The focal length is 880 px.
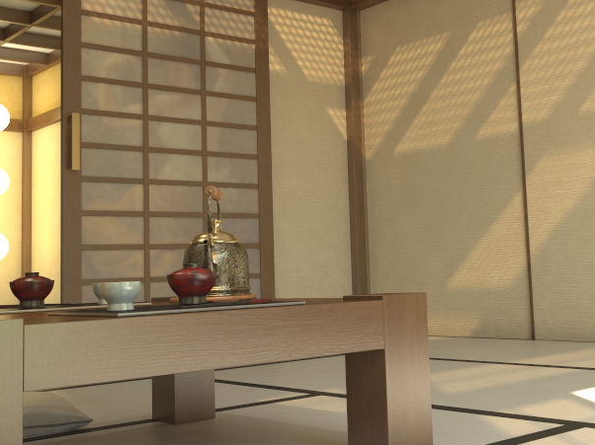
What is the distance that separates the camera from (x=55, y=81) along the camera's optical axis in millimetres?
10195

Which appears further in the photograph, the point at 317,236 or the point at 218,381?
the point at 317,236

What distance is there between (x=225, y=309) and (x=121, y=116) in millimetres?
3404

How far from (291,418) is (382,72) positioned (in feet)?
12.3

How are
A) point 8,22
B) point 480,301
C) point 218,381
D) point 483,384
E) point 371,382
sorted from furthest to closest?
point 8,22 > point 480,301 > point 218,381 > point 483,384 > point 371,382

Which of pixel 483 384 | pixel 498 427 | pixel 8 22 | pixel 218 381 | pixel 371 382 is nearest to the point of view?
pixel 371 382

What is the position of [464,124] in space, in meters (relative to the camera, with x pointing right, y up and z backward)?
(1.01, 0.60, -5.26)

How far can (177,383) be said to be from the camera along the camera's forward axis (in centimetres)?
251

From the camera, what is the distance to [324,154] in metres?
5.85

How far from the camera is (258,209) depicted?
5.38m

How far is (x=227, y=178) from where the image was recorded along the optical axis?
527 centimetres

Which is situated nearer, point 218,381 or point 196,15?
point 218,381

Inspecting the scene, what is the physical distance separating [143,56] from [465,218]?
2101mm

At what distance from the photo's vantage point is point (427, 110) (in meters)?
5.51

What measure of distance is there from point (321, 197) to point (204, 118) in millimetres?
1048

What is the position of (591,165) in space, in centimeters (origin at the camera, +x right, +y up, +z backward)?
(155, 30, -450)

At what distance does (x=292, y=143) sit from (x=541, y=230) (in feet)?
5.76

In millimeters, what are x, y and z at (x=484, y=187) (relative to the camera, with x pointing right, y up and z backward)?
(1110, 204, -5127)

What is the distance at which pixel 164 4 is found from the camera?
16.7 ft

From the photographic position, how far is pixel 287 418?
98.5 inches

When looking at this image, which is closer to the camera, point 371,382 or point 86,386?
point 371,382

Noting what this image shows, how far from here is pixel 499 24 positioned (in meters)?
5.04

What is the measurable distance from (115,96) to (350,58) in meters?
1.80
